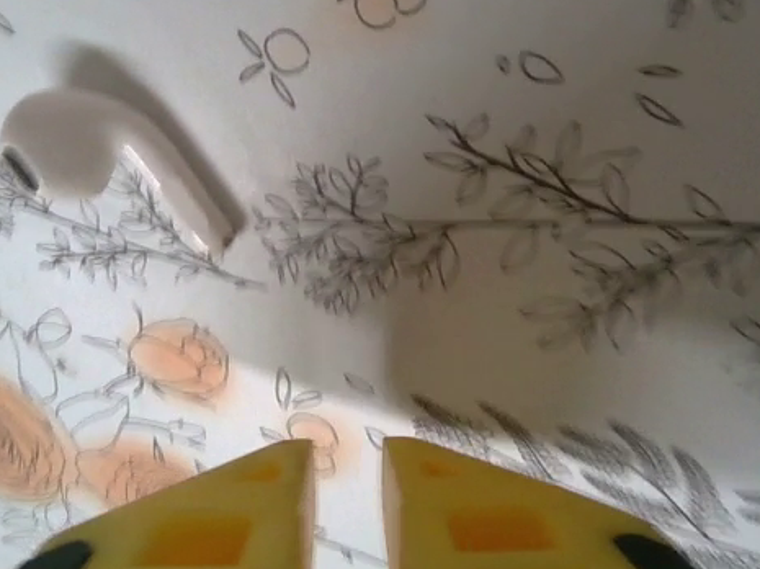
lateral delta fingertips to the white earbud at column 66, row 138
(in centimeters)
Probably 3.9 cm to the left.

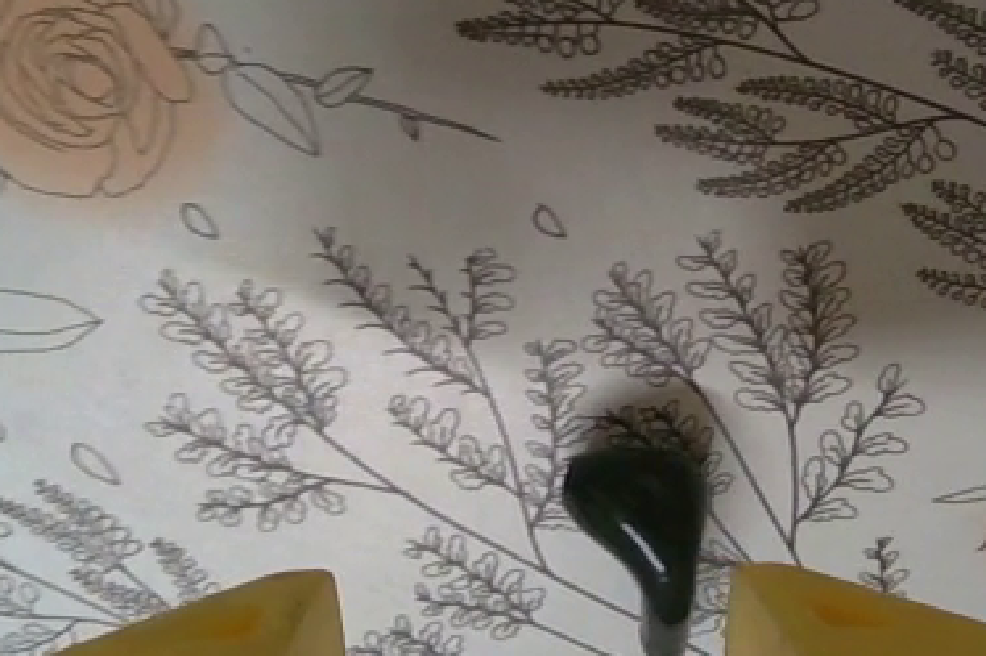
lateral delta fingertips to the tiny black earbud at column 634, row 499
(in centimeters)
Probably 1.1 cm to the right.

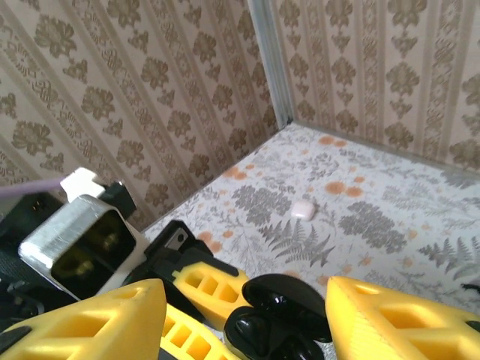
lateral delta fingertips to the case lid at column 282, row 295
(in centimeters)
Probably 1.7 cm to the right.

